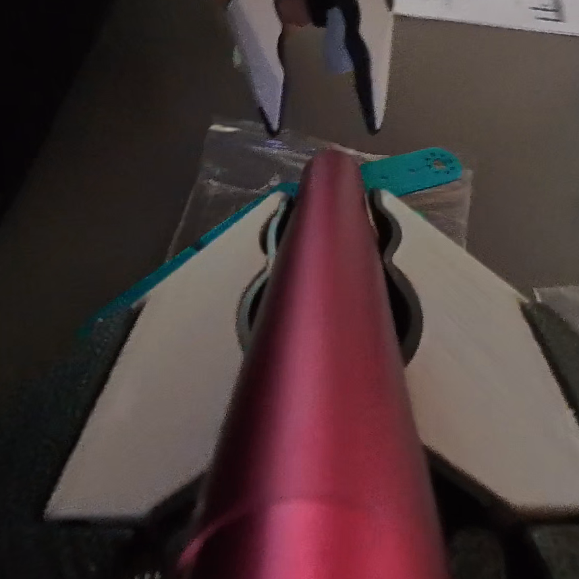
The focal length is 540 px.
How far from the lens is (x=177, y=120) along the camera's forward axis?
36.7cm

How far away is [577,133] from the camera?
1.209ft

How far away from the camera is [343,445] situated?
2.11 inches

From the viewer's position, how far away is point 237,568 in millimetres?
46

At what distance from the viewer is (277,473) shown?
0.05 metres

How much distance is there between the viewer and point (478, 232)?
33.6 centimetres

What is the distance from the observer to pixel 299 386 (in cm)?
6.0

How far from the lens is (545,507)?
0.206ft

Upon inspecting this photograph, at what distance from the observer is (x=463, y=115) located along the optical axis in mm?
373
